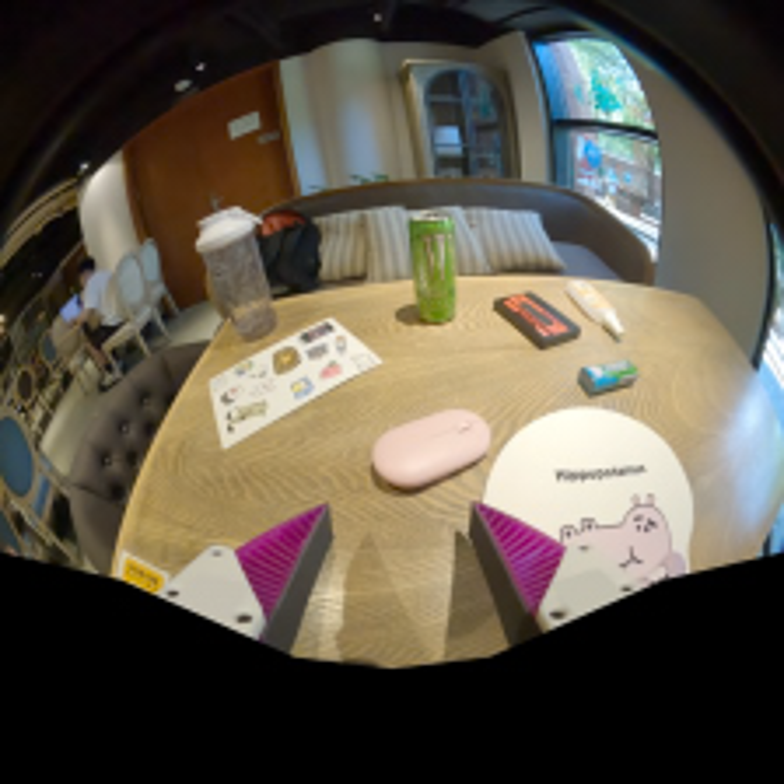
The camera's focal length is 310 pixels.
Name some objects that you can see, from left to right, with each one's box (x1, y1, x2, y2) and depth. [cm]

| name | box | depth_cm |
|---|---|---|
| white chair | [140, 238, 178, 315] | 227.4 |
| clear plastic tumbler | [196, 206, 276, 340] | 34.3 |
| sticker sheet | [210, 318, 382, 448] | 36.6 |
| black backpack | [256, 210, 322, 294] | 110.1 |
| striped pillow | [315, 210, 368, 284] | 117.8 |
| striped pillow | [364, 206, 413, 284] | 107.8 |
| pink oval case | [371, 410, 490, 490] | 24.2 |
| green drink can | [410, 214, 455, 322] | 32.9 |
| striped pillow | [427, 206, 494, 276] | 102.8 |
| striped pillow | [466, 206, 564, 273] | 101.6 |
| white round hippo mat | [483, 406, 693, 581] | 21.0 |
| black and red box | [494, 290, 581, 350] | 37.3 |
| white tube | [567, 280, 623, 340] | 40.6 |

